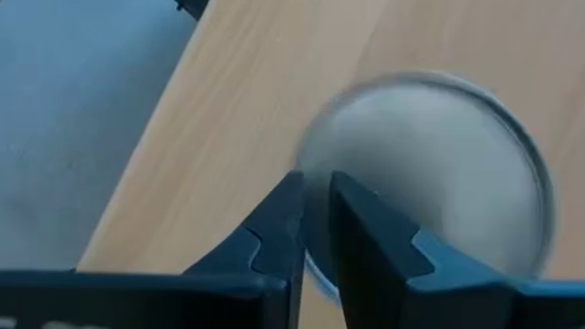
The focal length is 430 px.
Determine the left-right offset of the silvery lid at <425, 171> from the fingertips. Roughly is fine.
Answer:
1 in right.
